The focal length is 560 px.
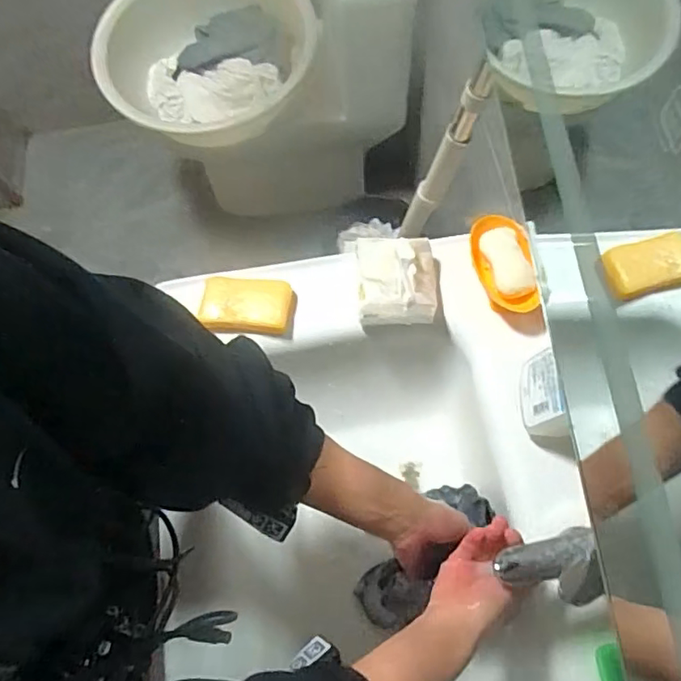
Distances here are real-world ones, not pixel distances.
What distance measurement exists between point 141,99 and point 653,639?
133.2 cm

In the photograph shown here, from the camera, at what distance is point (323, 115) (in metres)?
1.35

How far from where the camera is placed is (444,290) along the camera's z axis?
705 mm

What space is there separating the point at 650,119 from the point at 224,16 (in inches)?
50.52

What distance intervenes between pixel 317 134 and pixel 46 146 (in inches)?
35.49

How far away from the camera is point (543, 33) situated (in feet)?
4.10

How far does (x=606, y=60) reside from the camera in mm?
1251

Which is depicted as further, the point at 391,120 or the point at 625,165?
the point at 625,165

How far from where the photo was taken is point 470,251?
2.203 ft

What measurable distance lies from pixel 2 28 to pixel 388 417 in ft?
5.19

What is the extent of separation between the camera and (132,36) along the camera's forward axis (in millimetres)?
1312

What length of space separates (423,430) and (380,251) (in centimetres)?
24.0

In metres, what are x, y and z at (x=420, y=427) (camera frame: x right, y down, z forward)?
(0.107, 0.115, 0.725)

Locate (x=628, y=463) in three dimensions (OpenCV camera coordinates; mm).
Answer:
(264, 113, 489)

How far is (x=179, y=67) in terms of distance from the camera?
4.194 ft

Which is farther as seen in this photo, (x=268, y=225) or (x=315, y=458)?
(x=268, y=225)

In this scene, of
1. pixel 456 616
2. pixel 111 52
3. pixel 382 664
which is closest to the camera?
pixel 382 664

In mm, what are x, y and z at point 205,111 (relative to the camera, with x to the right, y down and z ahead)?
(-285, -491, 1257)

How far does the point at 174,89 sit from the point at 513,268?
94.9cm

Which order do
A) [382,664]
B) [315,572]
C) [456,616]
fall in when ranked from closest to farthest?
1. [382,664]
2. [456,616]
3. [315,572]

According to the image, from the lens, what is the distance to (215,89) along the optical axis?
1.25 meters

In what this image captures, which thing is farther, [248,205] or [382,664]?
[248,205]

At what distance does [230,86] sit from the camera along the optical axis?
1237mm
